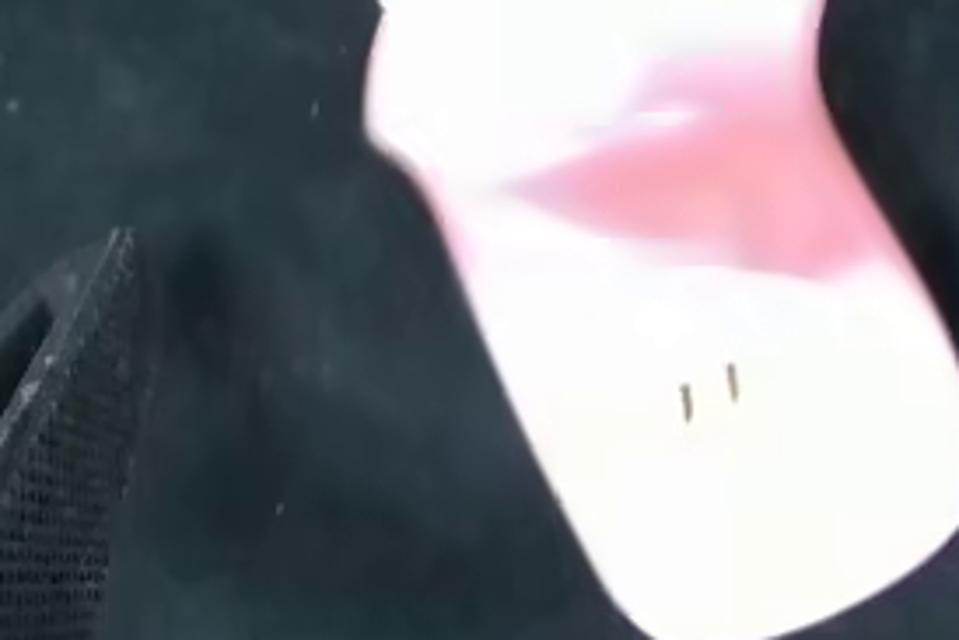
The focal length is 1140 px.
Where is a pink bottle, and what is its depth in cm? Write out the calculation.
Position in the image: (656, 326)
Endpoints: (445, 242), (826, 113)
Apparent size = sqrt((826 - 445)**2 + (242 - 113)**2) = 402 px
Physical size ~ 4.4 cm
Depth = focal length * physical size / apparent size = 1140 * 4.4 / 402 = 12.5 cm
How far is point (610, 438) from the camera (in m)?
0.131
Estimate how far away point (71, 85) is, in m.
0.133
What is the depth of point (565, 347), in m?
0.126
